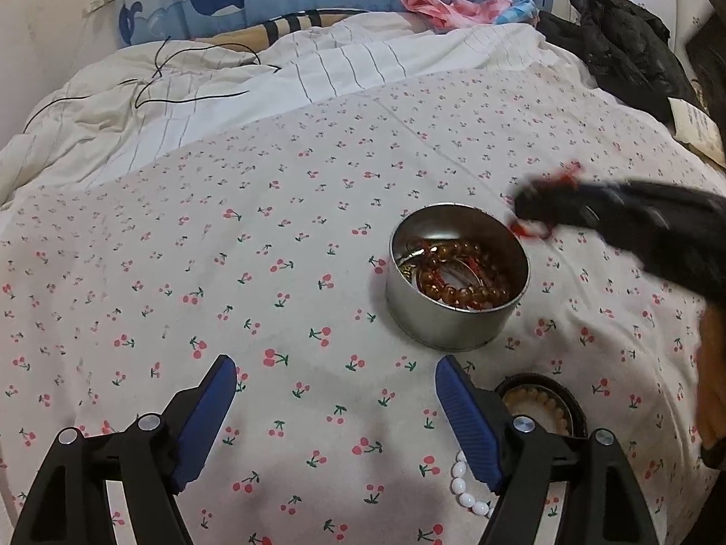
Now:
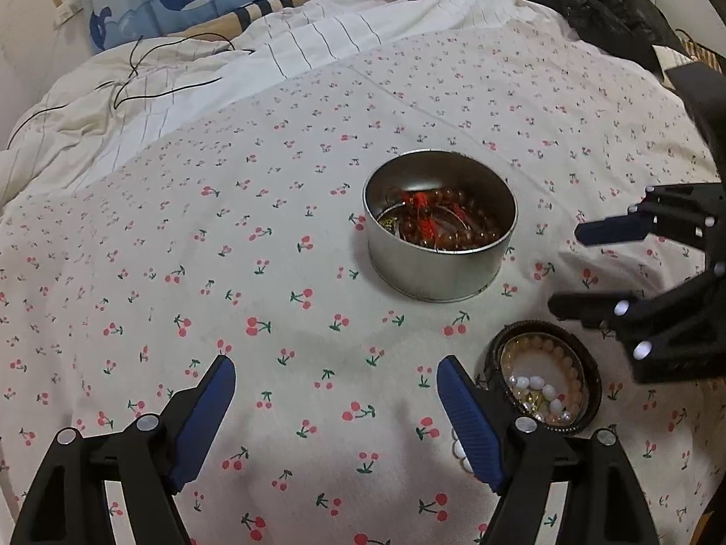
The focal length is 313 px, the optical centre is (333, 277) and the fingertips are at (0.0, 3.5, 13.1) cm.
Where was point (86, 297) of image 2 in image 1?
[96, 302]
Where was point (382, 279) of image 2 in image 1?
[398, 324]
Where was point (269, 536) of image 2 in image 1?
out of view
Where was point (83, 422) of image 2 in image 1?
[87, 428]
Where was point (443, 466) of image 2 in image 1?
[441, 501]
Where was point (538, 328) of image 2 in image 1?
[536, 381]
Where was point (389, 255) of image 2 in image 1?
[405, 302]
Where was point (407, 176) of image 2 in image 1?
[429, 226]
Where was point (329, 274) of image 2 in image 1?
[348, 314]
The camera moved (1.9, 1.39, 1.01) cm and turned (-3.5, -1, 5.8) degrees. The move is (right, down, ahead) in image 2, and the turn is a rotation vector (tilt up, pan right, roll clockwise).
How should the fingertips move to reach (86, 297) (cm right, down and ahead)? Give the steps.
Same point in image 1: (96, 302)
Lens distortion: too large to triangulate
Estimated depth: about 23.9 cm
Right of the camera: about -24.6 cm
Down from the camera: about 1.9 cm
From the fingertips = (right, down, depth) - fingertips = (-24.6, 1.9, 23.9) - (0.0, 3.5, 13.1) = (-24.6, -1.6, 10.8) cm
Between the fingers? no
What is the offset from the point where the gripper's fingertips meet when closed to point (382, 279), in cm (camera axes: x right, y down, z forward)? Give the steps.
Same point in image 1: (398, 324)
Lens distortion: small
Without the rotation = (398, 324) rotated by (3.5, 1, -5.8) degrees = (407, 298)
Shift in x = 407 - 382 = 25 px
Pixels from centre = 407 - 333 = 74 px
Depth = (focal length * move right - pixels from centre * move ahead) / shift = (313 * 1.9 - 74 * 1.01) / 25 = (594.7 - 74.74) / 25 = 519.96 / 25 = 20.8 cm
Right of the camera = (x - centre x) * depth / focal length = (382 - 333) * 20.8 / 313 = 3.3 cm
Down from the camera = (y - centre y) * depth / focal length = (279 - 277) * 20.8 / 313 = 0.1 cm
From the fingertips = (right, down, depth) - fingertips = (3.3, 0.1, 20.8) - (0.0, 3.5, 13.1) = (3.3, -3.4, 7.7) cm
Between the fingers? no
